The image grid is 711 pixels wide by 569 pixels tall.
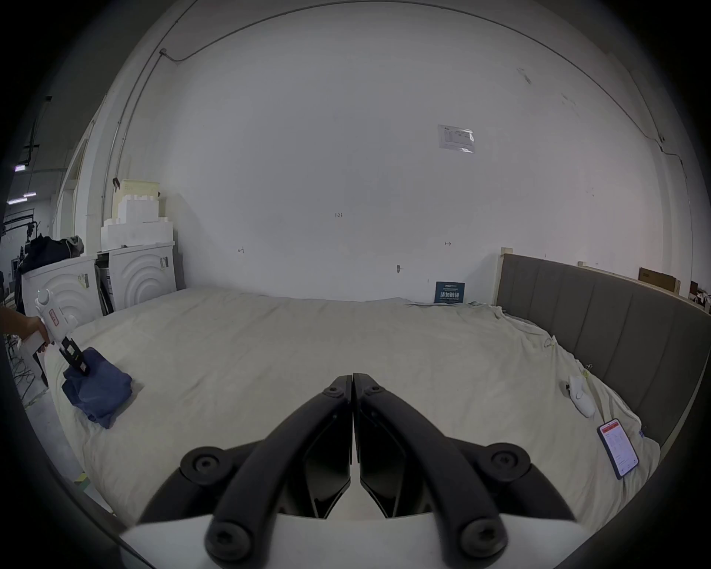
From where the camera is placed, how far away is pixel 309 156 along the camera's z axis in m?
1.055

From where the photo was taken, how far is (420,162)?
1.003m

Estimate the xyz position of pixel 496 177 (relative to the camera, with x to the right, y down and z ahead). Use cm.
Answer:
(82.9, -63.8, 96.0)

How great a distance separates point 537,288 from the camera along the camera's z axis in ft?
2.162

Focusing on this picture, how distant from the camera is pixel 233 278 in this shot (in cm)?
126.8

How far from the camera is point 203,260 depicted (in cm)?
127.5

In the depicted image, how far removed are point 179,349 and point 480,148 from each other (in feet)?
5.583

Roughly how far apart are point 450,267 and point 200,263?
169.9 cm

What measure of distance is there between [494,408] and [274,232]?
1287 millimetres

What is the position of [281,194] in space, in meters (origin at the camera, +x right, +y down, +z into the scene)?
(-0.439, -0.536, 1.121)

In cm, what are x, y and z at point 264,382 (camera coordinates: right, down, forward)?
(-21.7, 23.1, 43.4)

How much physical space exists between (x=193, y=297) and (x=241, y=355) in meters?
0.794

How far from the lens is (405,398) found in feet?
1.343

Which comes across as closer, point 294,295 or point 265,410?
point 265,410

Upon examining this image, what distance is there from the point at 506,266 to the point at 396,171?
78.3 centimetres

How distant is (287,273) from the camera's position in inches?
47.94

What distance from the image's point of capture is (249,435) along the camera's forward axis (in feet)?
0.939

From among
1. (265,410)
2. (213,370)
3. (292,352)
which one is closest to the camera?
(265,410)

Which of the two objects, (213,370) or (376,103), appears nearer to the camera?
(213,370)

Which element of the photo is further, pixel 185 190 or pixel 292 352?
pixel 185 190

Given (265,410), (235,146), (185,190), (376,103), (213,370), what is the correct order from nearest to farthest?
(265,410), (213,370), (376,103), (235,146), (185,190)

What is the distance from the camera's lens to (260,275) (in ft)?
4.067

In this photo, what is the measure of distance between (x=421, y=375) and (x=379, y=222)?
33.09 inches
